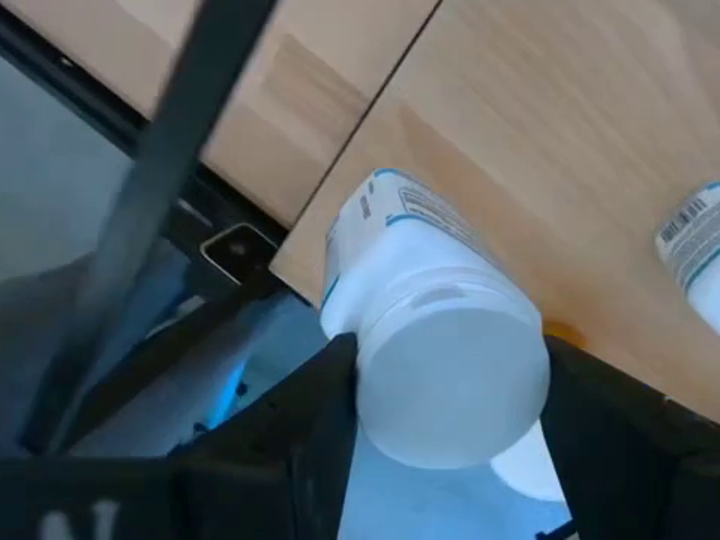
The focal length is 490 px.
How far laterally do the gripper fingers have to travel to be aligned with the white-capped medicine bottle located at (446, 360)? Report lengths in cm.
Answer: 0.4 left
